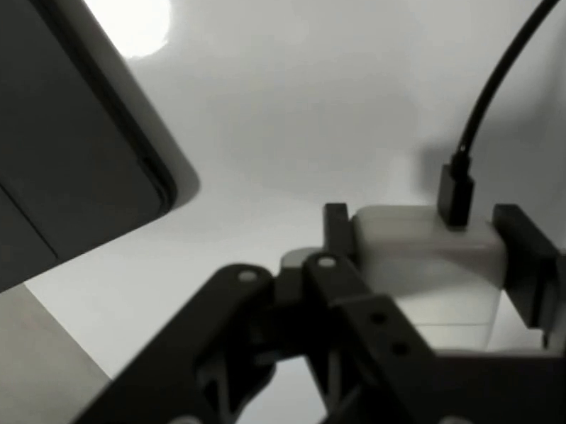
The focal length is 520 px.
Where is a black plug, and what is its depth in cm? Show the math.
Location: (458, 184)
Opposite edges: (450, 228), (461, 152)
Span in the image = √((461 - 450)² + (228 - 152)²) = 77 px
Actual span ≈ 2.3 cm
Depth = focal length · actual span / span in the image = 520 · 2.3 / 77 = 15.5 cm
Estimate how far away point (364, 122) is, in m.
0.204
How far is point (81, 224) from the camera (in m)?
0.232
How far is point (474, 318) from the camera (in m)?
0.154
